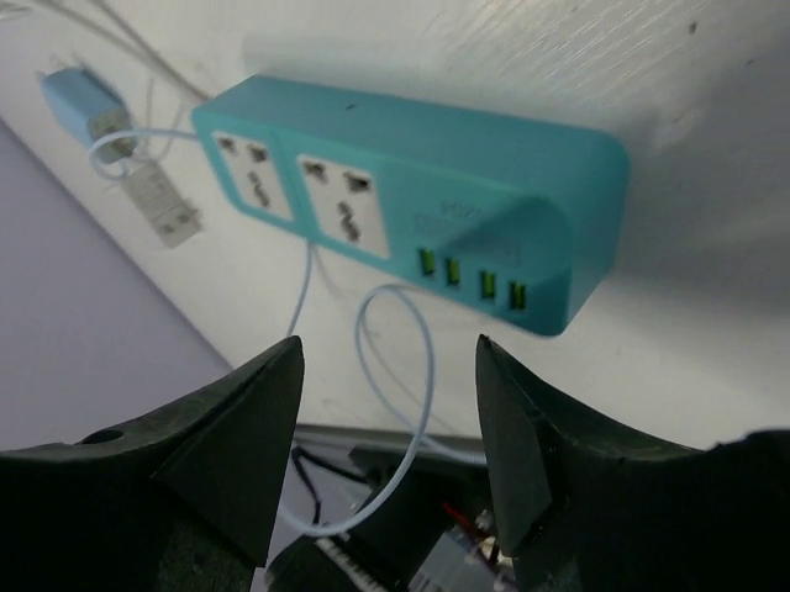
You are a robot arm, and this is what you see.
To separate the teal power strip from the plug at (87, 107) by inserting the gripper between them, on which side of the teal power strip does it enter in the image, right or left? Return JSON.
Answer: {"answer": "left"}
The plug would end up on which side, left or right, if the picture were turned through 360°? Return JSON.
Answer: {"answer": "left"}
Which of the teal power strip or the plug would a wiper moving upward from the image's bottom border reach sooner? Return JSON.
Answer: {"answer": "the teal power strip"}
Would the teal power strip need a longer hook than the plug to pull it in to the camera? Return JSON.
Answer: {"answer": "no"}
